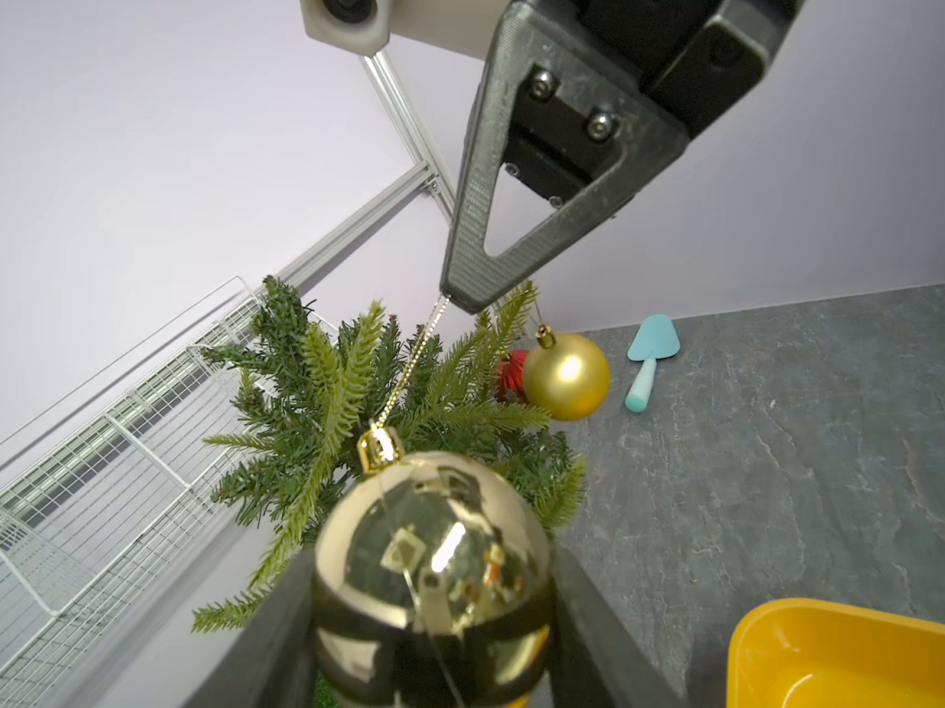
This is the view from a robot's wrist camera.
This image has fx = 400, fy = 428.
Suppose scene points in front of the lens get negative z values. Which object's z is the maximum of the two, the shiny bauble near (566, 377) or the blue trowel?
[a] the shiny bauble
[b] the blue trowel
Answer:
[a] the shiny bauble
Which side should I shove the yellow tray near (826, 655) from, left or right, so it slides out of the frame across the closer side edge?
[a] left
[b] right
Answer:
[a] left
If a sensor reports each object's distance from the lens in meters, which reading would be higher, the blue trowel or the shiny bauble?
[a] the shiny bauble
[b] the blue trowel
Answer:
[b] the blue trowel
